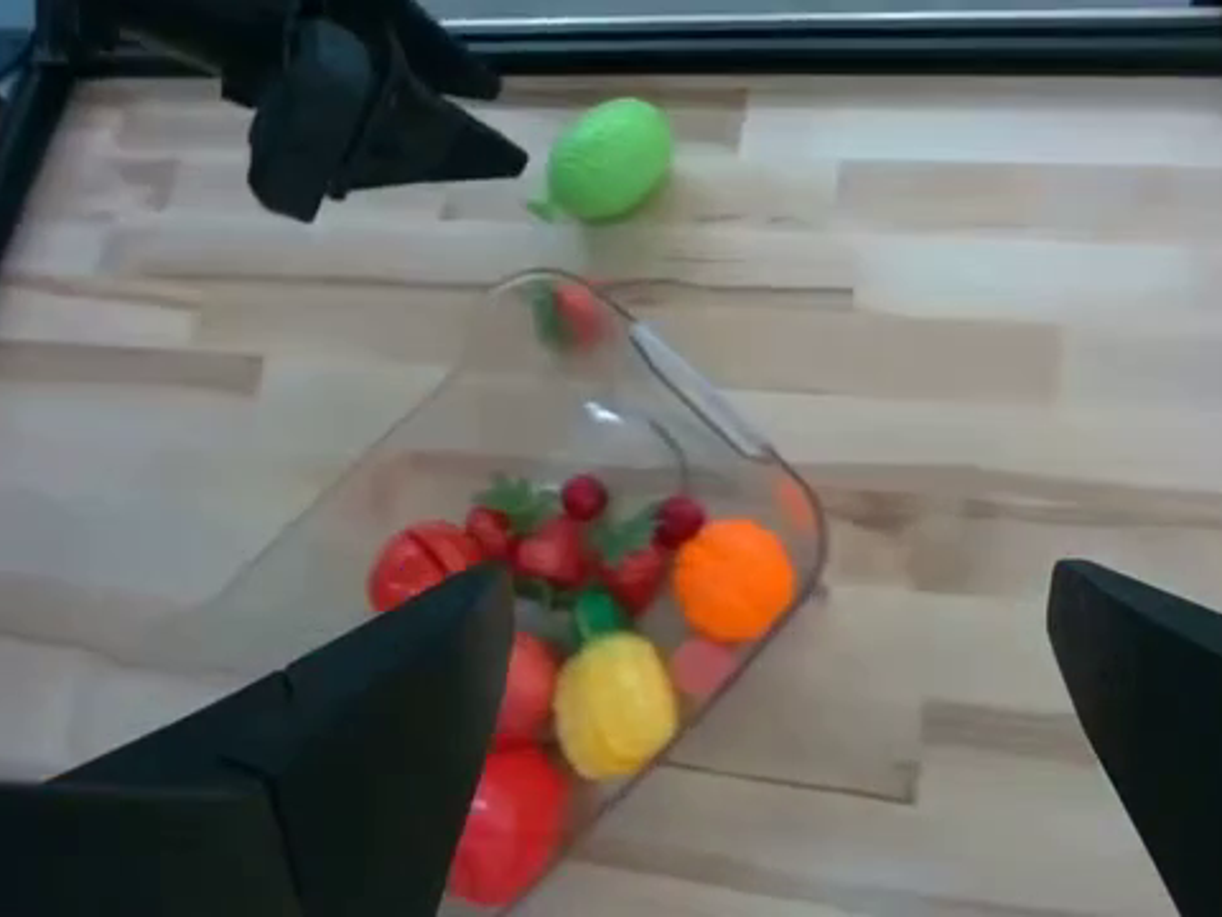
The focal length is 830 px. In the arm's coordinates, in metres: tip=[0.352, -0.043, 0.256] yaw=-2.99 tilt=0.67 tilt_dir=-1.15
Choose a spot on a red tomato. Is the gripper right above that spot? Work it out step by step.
Red tomato: pixel (428, 551)
Going straight down, the gripper lands at: (879, 665)
Error right in the image ≈ -0.185 m
Error up in the image ≈ 0.045 m
Image right, in the arm's axes = (cos(yaw), sin(yaw)) = (cos(-2.99), sin(-2.99)) = (-0.989, -0.151)
Image up, in the arm's axes = (-sin(yaw), cos(yaw)) = (0.151, -0.989)
Move = error right × image right + error up × image up = -0.185 × (-0.989, -0.151) + 0.045 × (0.151, -0.989) = (0.190, -0.017) m
Target = tip + move = (0.352, -0.043) + (0.190, -0.017) = (0.542, -0.060) m
Distance to move = √(0.190² + (-0.017)²) = 0.191 m
Lined up (within 0.02 m)? 0.191 ≥ 0.02, so no
